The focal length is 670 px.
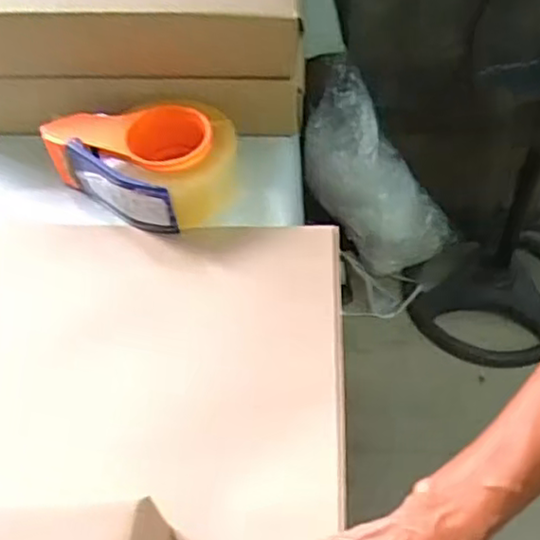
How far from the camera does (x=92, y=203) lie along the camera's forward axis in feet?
2.16

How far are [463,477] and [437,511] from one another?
2.4 cm

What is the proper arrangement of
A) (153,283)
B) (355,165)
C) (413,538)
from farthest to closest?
(355,165) → (153,283) → (413,538)

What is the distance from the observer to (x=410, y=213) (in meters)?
1.59

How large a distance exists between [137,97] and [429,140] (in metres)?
1.01

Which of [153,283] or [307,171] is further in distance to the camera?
[307,171]

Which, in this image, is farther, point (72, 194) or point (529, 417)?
point (72, 194)

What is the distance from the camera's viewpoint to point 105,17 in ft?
2.07

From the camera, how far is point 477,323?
62.64 inches

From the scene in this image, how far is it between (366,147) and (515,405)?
3.800 ft

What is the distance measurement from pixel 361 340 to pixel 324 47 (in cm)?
64.6

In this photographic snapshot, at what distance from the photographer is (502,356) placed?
1.53m

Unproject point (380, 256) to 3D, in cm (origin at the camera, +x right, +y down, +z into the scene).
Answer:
(27.1, -3.0, 165.6)

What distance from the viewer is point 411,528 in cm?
35.9

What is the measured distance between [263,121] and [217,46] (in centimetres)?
9.4

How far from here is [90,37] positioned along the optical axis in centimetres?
64.5

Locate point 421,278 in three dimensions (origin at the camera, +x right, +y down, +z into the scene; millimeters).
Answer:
(376, 23, 1674)

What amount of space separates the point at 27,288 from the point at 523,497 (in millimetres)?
459

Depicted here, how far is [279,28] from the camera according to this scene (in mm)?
630

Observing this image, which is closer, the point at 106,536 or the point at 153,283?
the point at 106,536

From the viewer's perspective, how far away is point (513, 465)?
348 millimetres

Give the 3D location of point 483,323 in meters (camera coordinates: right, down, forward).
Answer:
(0.509, 0.129, 1.585)

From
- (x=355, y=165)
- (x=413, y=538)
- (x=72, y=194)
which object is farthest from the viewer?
(x=355, y=165)
